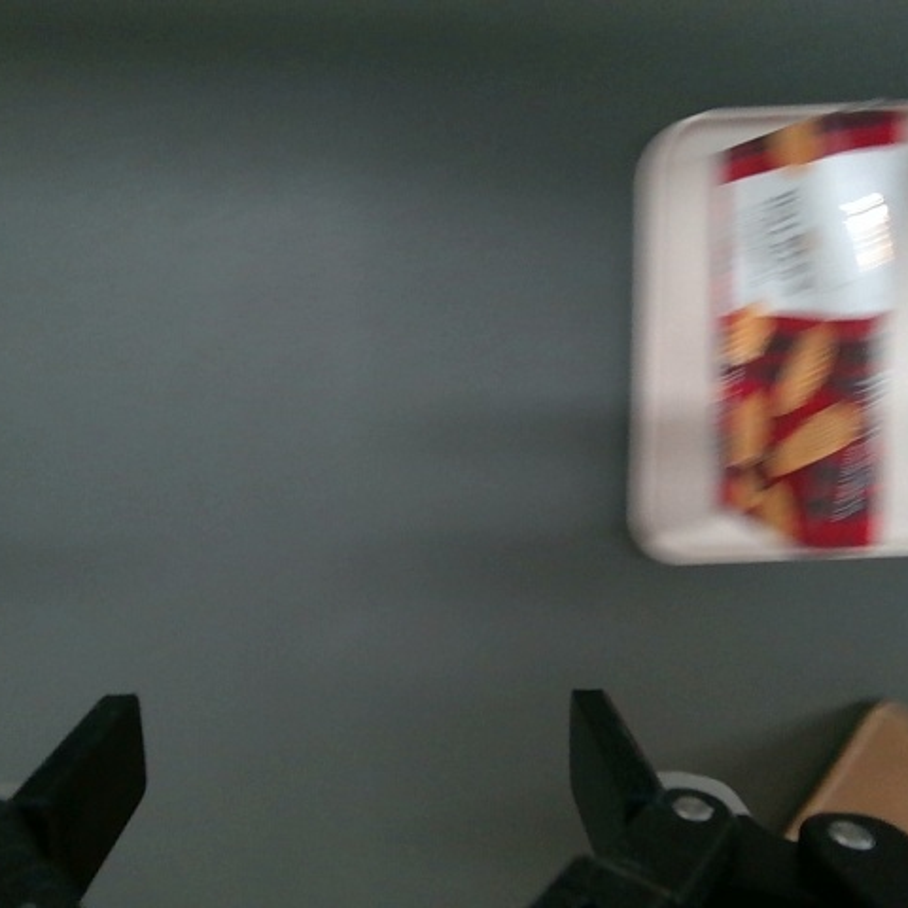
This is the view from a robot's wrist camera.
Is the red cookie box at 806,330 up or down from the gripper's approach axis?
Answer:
It's up.
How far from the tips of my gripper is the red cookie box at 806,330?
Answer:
Distance is 40.3 cm.
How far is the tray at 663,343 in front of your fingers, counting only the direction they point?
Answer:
The tray at 663,343 is 30.0 cm ahead.
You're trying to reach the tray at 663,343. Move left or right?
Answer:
Right, judging by the image.
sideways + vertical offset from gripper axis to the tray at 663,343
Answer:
It's 17.2 cm right and 7.7 cm up in the gripper's frame.
